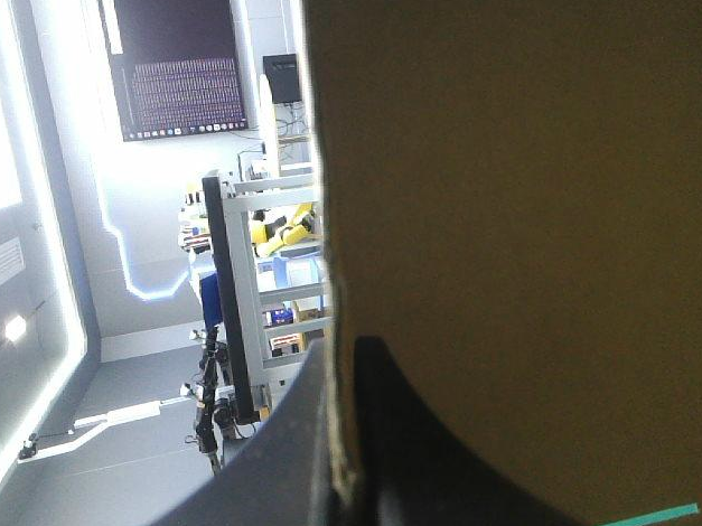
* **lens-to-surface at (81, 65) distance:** 4.0 m
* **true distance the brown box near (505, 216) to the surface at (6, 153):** 4.3 m
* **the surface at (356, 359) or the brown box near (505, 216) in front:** The surface at (356, 359)
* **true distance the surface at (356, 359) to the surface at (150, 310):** 4.9 m
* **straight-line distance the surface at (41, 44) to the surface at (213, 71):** 1.2 m
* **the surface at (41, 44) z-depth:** 4.0 m
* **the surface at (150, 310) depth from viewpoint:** 4.6 m
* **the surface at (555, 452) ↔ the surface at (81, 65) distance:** 4.7 m
